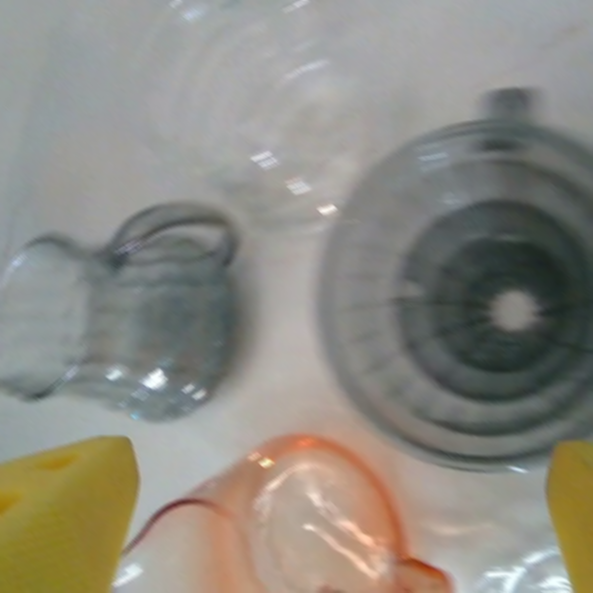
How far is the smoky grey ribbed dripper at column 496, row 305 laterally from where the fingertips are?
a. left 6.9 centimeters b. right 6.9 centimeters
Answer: b.
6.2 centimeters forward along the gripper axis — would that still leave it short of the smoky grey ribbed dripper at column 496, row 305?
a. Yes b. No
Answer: a.
